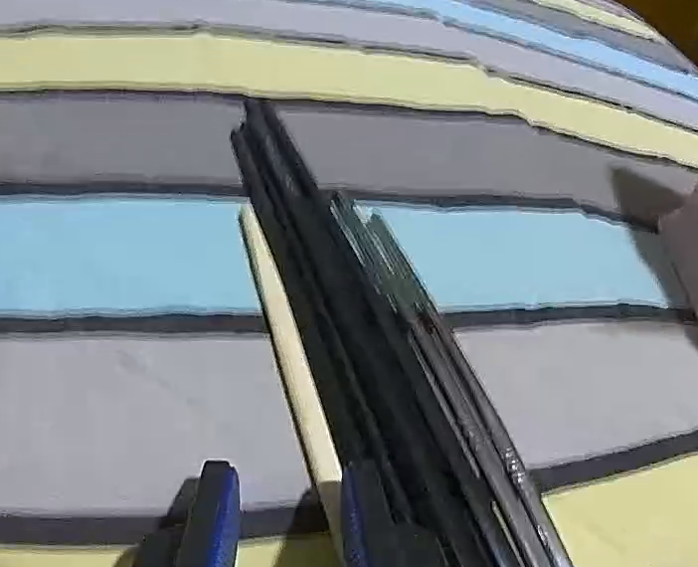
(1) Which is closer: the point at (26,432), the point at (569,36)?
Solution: point at (26,432)
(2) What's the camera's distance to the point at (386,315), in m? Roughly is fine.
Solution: 0.16
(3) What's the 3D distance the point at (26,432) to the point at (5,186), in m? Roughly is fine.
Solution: 0.08
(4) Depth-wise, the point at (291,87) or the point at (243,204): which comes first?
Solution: point at (243,204)
